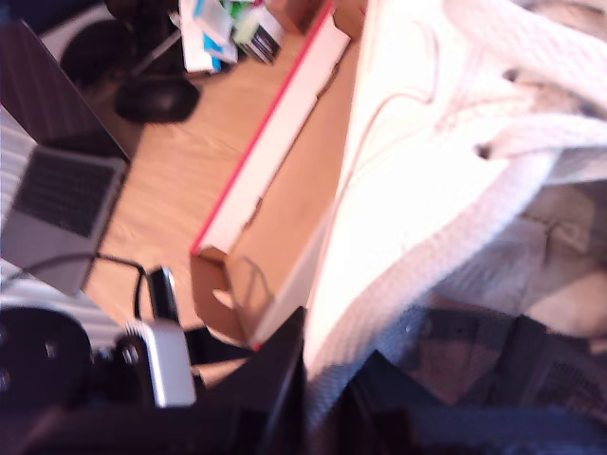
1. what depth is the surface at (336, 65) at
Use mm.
512 millimeters
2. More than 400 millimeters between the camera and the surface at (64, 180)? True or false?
True
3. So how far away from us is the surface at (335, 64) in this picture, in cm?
51.2 centimeters
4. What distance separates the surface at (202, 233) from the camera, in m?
0.514 meters
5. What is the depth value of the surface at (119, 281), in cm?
62.4 centimeters
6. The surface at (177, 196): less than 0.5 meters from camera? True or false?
False
